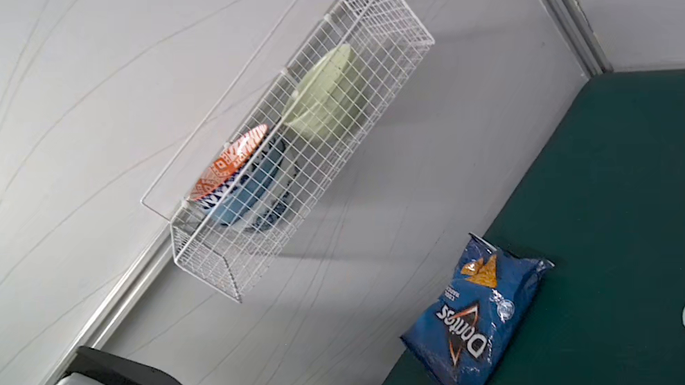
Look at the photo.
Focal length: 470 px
Estimate the actual length of the snack bag at pixel (458,336). Use m.
About 0.199 meters
From this vantage point, how far off is the snack bag at pixel (458,336)? Use m.
About 0.670 meters
